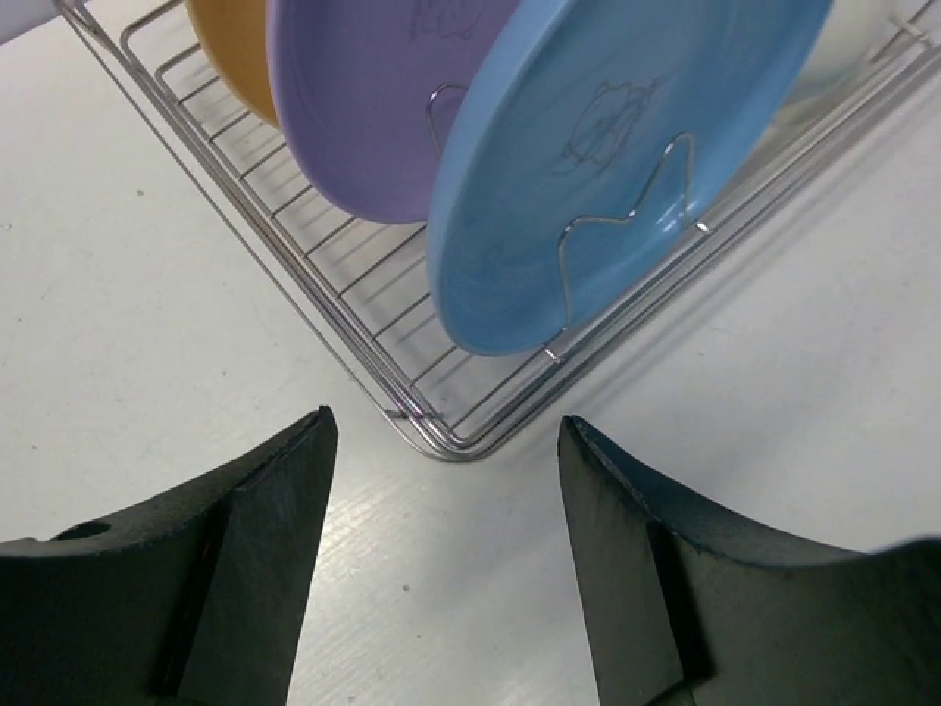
With respect to the fingers, the rack located at x=350, y=366 is located on the left.
The forward distance from the fingertips along the gripper's axis to the rack located at x=350, y=366 is 11.2 cm.
